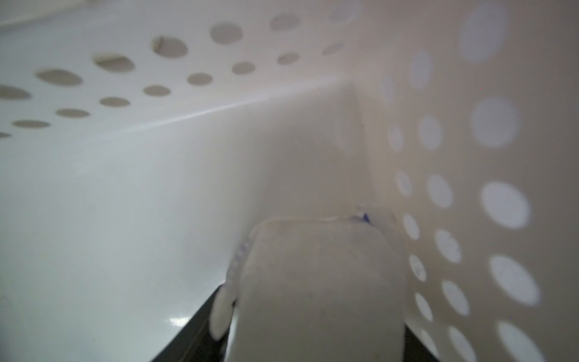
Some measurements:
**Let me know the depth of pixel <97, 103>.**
~7.6 cm

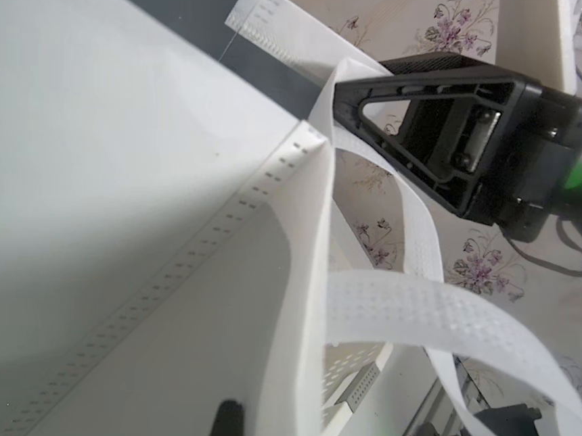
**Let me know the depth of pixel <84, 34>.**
~5.6 cm

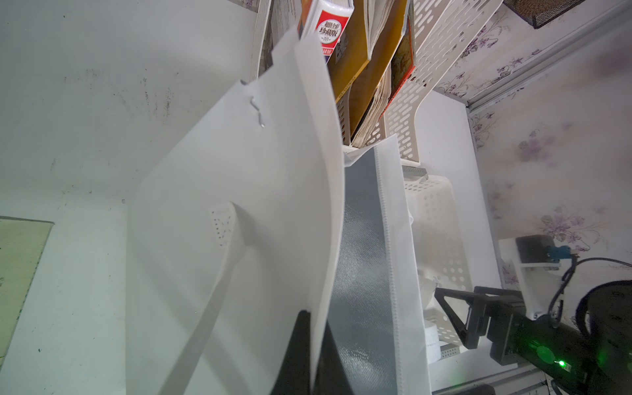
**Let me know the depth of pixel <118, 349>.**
~26.8 cm

